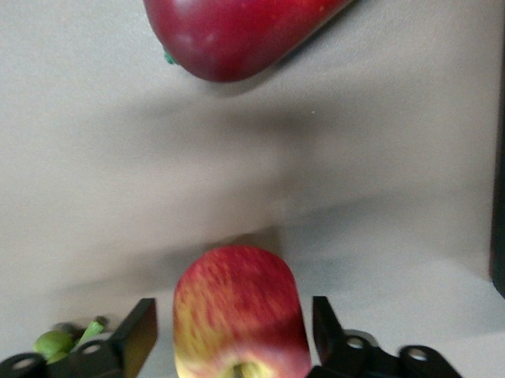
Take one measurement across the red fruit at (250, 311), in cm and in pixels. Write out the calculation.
True size ~ 5.8 cm
Edge pixels: (173, 311), (301, 311)
Size in the image = 301 - 173 = 128 px
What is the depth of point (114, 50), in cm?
13.6
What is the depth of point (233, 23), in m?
0.09
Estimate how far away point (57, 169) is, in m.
0.16
